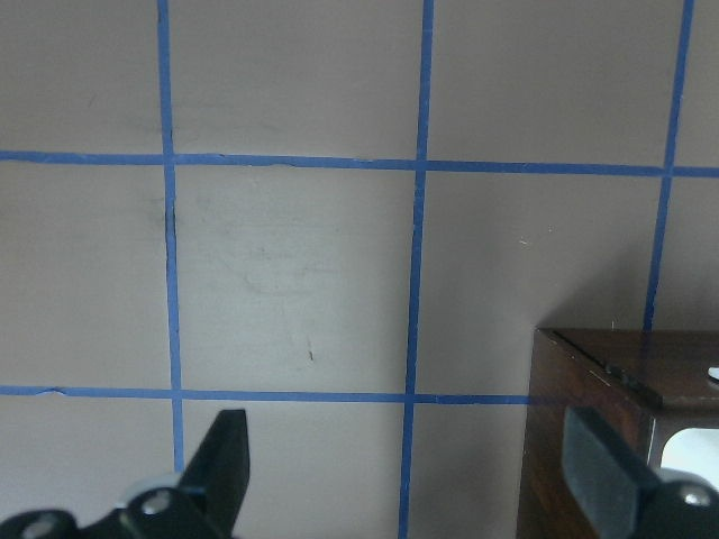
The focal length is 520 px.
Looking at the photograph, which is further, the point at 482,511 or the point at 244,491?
the point at 482,511

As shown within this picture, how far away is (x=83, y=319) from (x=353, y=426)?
293 millimetres

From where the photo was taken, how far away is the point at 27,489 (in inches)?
21.40

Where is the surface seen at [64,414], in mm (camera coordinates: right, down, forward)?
(-308, 151, 533)

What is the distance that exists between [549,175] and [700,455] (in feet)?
0.897

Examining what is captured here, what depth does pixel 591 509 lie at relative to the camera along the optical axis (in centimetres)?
13.0

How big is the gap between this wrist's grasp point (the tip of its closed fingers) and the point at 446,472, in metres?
0.426

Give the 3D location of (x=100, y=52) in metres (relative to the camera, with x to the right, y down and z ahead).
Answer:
(-0.247, -0.202, 0.485)

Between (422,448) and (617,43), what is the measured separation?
1.455 feet

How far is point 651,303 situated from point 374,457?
32.4 centimetres

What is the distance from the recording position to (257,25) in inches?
19.05

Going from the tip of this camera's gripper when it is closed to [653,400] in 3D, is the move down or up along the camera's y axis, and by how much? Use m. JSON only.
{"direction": "down", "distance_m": 0.035}

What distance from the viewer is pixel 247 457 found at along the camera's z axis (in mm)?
149

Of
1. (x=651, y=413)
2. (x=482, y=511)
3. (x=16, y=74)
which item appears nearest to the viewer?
(x=651, y=413)

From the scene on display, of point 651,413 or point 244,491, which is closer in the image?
point 244,491

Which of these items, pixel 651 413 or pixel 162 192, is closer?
pixel 651 413

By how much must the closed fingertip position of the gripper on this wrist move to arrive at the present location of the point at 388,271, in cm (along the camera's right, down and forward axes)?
(1.2, -5.6, 35.7)

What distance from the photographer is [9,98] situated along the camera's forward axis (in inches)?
19.24

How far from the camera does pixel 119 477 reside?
54.4 cm

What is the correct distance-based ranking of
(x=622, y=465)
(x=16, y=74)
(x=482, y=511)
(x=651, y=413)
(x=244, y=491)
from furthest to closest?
1. (x=482, y=511)
2. (x=16, y=74)
3. (x=651, y=413)
4. (x=244, y=491)
5. (x=622, y=465)

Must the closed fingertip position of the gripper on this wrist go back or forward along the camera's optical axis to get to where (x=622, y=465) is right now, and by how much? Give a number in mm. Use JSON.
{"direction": "back", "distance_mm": 46}

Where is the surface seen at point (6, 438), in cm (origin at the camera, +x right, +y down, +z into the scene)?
(-37.1, 17.6, 53.5)

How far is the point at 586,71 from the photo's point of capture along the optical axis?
494mm

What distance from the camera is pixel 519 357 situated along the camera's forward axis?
1.748 feet

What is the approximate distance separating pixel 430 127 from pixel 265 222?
0.185 meters

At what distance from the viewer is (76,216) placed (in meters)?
0.505

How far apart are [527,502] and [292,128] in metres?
0.445
